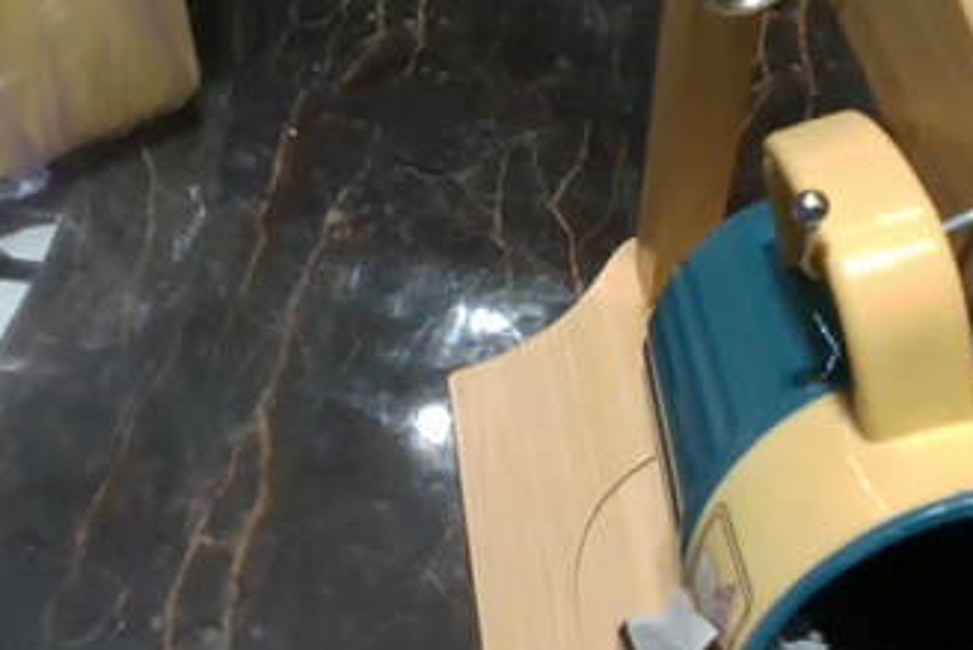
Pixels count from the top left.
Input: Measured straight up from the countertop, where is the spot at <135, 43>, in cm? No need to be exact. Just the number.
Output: 4
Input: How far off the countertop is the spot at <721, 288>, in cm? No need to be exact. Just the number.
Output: 16
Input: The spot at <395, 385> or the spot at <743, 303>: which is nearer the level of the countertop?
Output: spot at <395, 385>
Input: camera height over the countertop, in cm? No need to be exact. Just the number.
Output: 34
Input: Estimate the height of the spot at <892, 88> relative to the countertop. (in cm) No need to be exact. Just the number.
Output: 19
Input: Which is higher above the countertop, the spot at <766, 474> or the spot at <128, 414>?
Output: spot at <766, 474>
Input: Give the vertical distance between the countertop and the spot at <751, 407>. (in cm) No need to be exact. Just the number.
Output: 17
